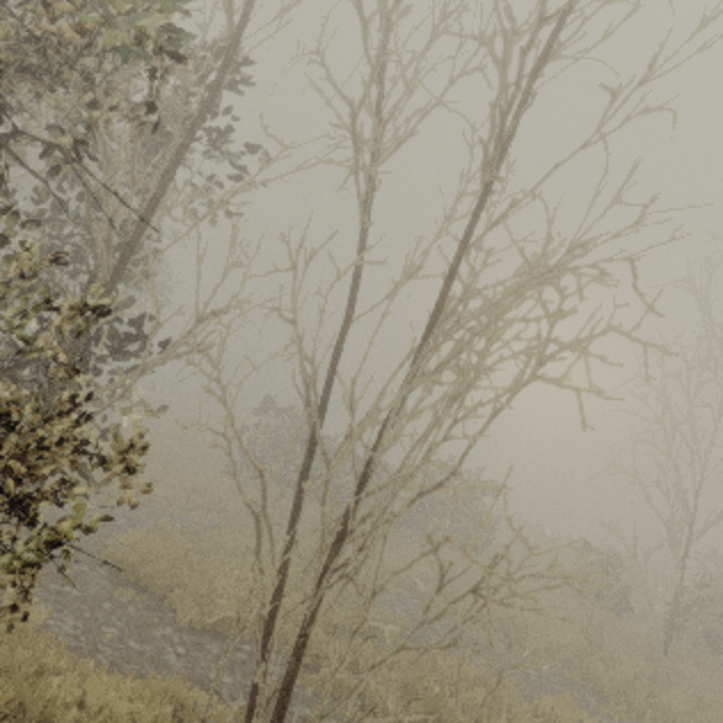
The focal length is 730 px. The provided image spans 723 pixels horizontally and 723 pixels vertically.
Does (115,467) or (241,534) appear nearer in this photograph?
(115,467)

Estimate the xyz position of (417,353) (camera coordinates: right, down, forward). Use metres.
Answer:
(0.56, -0.11, 6.83)

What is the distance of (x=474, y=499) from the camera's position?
28436mm

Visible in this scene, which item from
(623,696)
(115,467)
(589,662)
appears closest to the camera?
(115,467)

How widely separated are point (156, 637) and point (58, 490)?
319 inches

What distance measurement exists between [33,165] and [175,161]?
24.0 meters

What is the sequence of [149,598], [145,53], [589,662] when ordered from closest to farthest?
[145,53] < [149,598] < [589,662]

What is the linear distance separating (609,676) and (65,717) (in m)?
12.8

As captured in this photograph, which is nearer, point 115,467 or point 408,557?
point 115,467

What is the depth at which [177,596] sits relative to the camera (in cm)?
1359

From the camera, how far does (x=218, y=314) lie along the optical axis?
31.7 ft

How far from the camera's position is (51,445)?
4.84 m

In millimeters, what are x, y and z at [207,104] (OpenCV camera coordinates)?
(-1720, -3005, 8456)

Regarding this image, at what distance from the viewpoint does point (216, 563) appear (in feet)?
48.3

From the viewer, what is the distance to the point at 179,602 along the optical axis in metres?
12.7

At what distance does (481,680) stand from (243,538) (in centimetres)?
628

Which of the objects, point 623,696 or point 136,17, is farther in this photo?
point 623,696

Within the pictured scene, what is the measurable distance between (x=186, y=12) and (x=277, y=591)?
17.1 ft

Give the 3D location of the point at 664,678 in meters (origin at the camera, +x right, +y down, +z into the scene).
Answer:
(7.68, 7.80, 18.34)

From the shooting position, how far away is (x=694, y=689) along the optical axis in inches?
731

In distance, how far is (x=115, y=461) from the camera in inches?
173

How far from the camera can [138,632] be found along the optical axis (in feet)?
39.3

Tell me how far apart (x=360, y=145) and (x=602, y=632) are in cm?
1893
